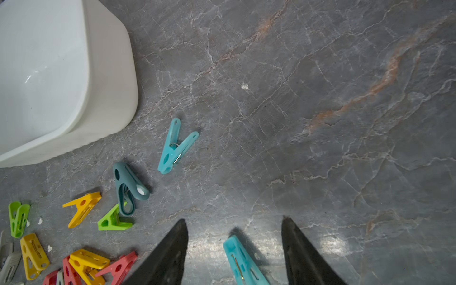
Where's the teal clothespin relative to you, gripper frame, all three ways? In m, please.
right by 0.009 / down by 0.065 / forward by 0.018
